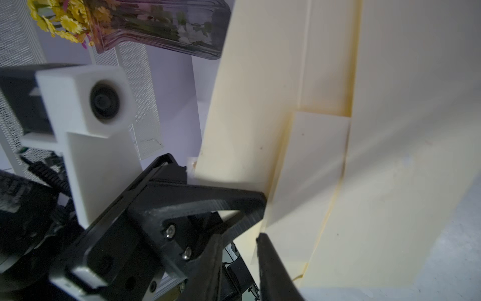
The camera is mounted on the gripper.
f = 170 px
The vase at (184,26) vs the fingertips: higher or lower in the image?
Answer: higher
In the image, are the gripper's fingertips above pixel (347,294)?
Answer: yes
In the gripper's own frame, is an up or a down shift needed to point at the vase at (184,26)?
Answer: up
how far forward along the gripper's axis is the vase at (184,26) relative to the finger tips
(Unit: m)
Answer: approx. 0.274 meters
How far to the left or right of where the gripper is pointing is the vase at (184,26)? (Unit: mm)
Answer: 92 millimeters left
